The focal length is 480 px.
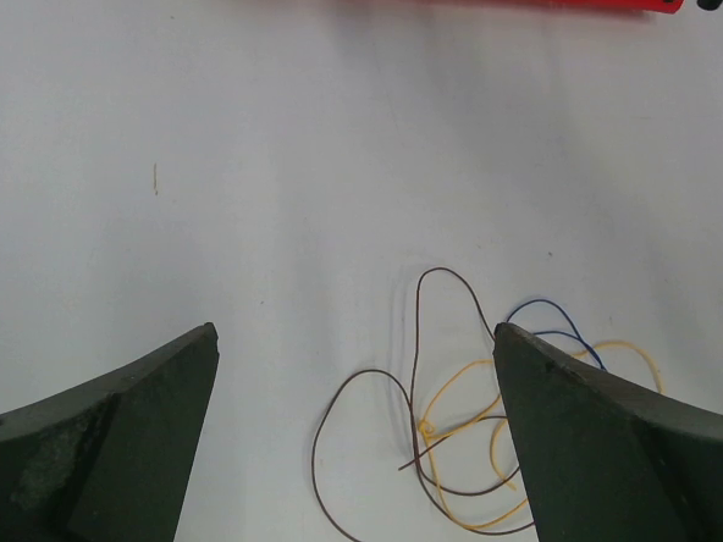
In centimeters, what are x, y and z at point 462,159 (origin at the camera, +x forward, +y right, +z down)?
(42.7, 9.0, -10.0)

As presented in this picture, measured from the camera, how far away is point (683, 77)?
1.710ft

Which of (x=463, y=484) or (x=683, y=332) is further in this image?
(x=683, y=332)

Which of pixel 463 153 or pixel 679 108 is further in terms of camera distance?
pixel 679 108

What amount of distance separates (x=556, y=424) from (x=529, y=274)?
333mm

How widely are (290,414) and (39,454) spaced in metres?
0.286

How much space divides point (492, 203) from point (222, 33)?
272 mm

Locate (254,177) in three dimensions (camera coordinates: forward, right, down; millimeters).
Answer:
(375, -84, -73)

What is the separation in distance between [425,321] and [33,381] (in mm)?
277

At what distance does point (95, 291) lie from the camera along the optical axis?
32.7cm

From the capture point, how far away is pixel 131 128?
36.0 cm

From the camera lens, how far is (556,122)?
0.463 m

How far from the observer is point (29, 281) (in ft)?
1.045

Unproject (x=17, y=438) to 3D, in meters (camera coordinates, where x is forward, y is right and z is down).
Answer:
(0.063, -0.046, 0.023)

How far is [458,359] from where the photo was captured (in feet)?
1.256

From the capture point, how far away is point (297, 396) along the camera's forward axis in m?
0.345

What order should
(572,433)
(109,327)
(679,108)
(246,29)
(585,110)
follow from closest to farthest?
(572,433) < (109,327) < (246,29) < (585,110) < (679,108)

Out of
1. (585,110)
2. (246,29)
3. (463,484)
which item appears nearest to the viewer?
(463,484)

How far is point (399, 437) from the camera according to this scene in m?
0.357

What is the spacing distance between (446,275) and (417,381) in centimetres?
9.1

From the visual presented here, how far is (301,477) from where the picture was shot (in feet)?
1.094
